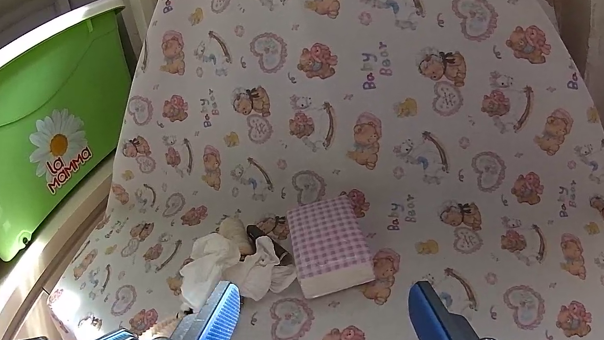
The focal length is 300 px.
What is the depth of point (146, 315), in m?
0.21
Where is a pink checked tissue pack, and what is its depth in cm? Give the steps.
Position in the image: (331, 253)
Endpoints: (293, 255), (363, 236)
Span in pixels = sqrt((363 - 293)^2 + (255 - 236)^2) = 73 px
Real span ≈ 5.1 cm
Depth = focal length * real span / span in pixels = 300 * 5.1 / 73 = 21.0 cm
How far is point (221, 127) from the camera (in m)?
0.28
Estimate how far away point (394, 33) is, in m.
0.20
